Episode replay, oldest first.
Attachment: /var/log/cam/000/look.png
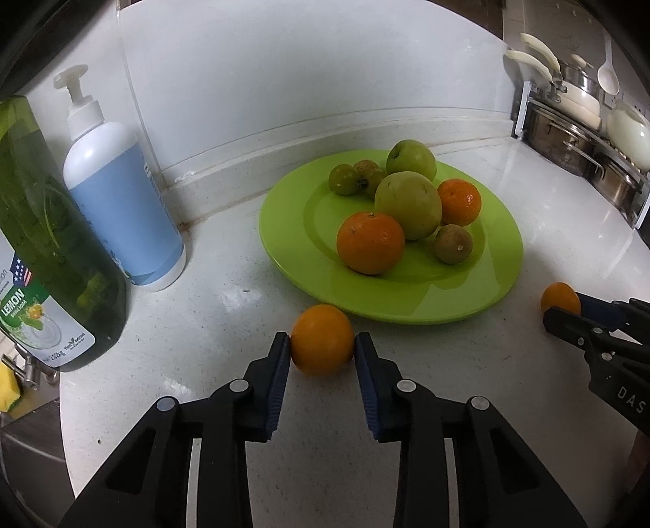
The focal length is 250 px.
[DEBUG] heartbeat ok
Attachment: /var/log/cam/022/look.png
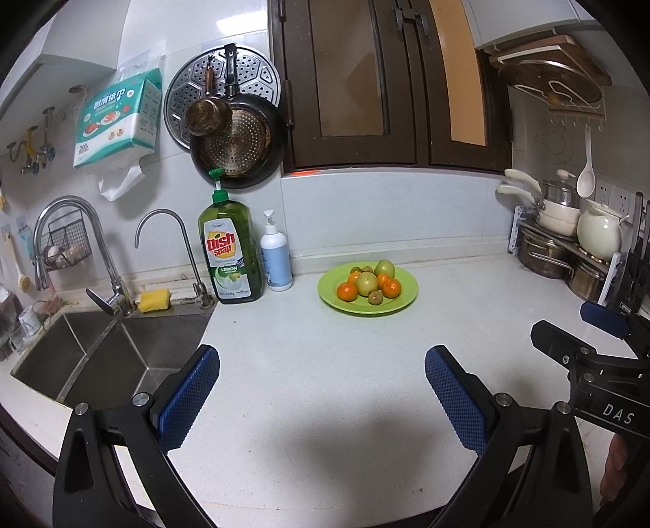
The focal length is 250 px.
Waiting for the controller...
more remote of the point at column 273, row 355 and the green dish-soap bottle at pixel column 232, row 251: green dish-soap bottle at pixel column 232, row 251
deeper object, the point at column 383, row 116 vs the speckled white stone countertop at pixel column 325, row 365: point at column 383, row 116
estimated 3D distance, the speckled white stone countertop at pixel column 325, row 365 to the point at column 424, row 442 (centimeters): 19.2
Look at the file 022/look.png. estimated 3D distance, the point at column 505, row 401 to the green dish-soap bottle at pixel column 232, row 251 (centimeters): 49.7
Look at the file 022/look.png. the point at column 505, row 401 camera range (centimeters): 6.1
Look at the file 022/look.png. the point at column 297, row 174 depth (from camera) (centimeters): 57.2
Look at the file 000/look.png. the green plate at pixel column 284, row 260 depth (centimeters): 15.5
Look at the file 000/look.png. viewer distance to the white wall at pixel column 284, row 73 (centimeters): 18.4
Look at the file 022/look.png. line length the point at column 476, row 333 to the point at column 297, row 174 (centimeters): 52.6
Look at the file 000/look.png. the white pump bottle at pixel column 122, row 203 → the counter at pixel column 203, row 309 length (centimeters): 9.2
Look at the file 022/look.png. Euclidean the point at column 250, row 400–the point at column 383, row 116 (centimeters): 71.9
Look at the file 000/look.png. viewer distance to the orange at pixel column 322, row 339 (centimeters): 10.8
